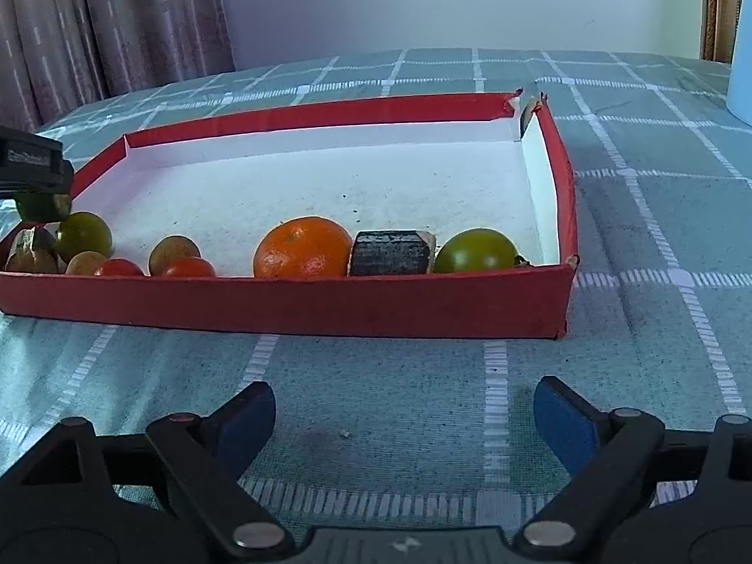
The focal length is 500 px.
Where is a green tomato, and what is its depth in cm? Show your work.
Position in the image: (475, 251)
Edge pixels: (438, 252), (515, 247)
Size in pixels = sqrt((515 - 438)^2 + (252 - 247)^2) = 77 px
Actual size: about 2.9 cm
Distance = focal length * actual size / size in pixels = 500 * 2.9 / 77 = 18.8 cm
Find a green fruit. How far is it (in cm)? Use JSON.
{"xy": [83, 235], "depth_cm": 23.9}
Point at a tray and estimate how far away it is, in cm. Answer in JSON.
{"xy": [279, 304], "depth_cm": 18.3}
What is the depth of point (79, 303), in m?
0.20
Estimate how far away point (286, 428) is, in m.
0.16
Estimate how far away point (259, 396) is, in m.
0.12
